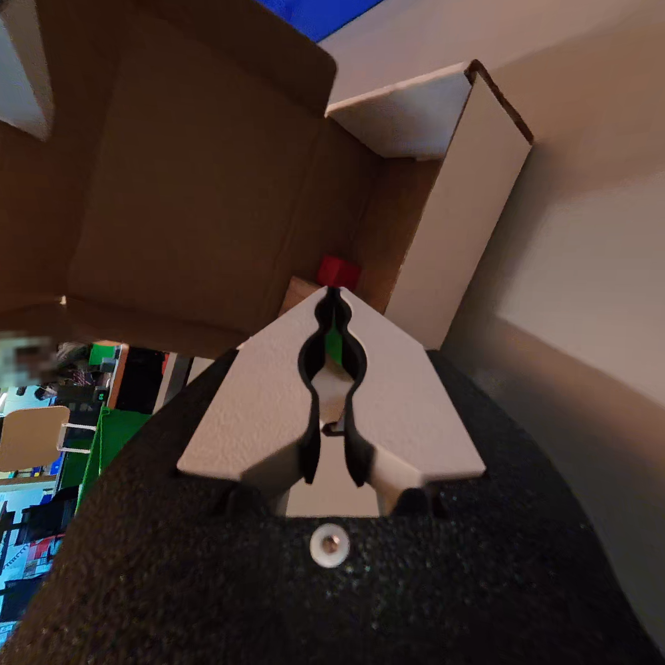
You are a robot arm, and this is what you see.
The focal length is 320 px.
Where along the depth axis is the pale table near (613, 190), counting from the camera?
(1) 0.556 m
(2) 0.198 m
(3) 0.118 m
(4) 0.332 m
3

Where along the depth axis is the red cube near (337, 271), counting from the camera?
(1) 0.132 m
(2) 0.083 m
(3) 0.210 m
3

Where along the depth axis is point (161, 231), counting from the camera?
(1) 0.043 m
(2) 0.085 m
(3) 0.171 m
3

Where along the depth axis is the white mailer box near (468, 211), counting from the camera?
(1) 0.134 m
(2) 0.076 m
1

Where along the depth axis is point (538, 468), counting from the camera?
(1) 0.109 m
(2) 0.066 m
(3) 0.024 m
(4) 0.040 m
2

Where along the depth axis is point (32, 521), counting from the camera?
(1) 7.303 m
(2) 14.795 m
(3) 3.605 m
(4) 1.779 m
3

